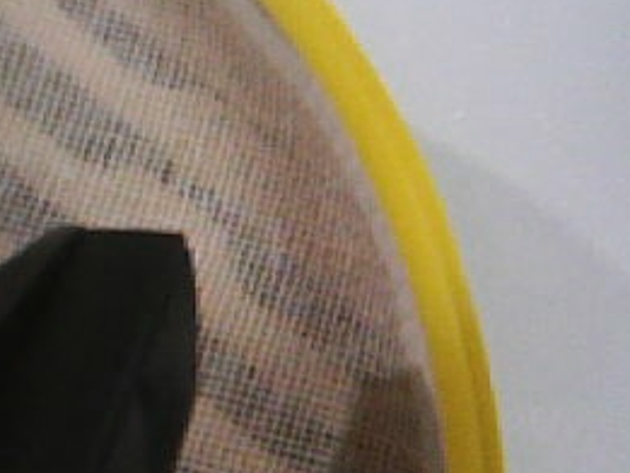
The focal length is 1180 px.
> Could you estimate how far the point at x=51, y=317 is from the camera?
About 102 millimeters
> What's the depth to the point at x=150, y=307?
About 103 millimeters
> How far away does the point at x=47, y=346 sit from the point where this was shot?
About 99 millimeters
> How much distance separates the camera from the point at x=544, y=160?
About 263 millimeters
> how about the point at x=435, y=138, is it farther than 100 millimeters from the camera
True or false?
True
